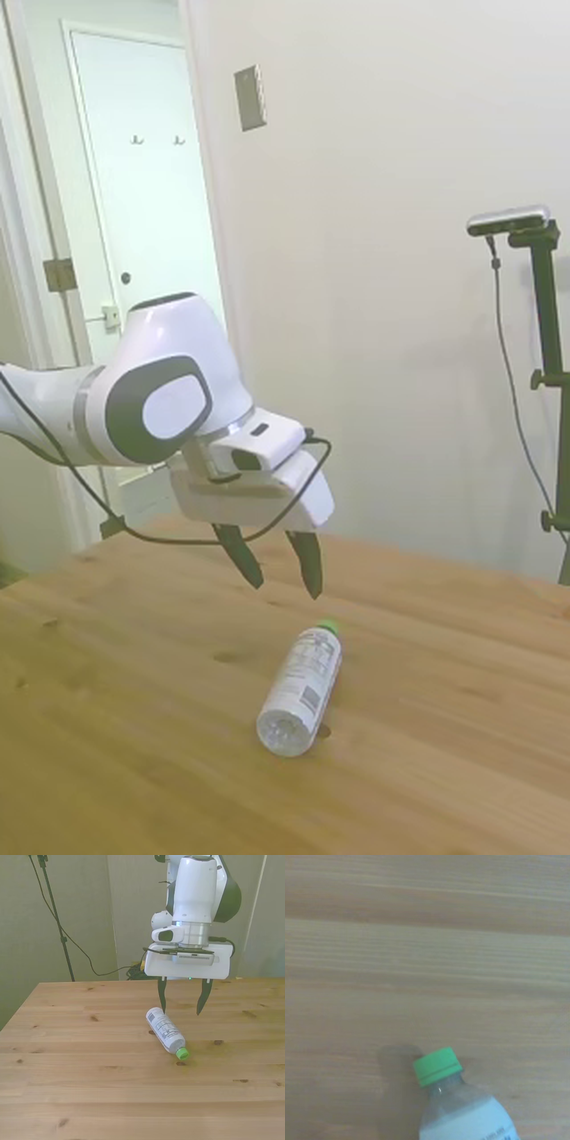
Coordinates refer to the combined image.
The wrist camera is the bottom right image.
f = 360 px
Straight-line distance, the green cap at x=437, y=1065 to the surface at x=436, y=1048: 4 cm.
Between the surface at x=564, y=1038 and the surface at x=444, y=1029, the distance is 10 cm.
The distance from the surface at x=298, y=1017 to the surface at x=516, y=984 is 17 cm.
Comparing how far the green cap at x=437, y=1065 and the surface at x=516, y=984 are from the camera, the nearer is the green cap at x=437, y=1065.
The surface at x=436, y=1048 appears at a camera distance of 28 cm.
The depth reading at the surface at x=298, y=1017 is 27 cm.
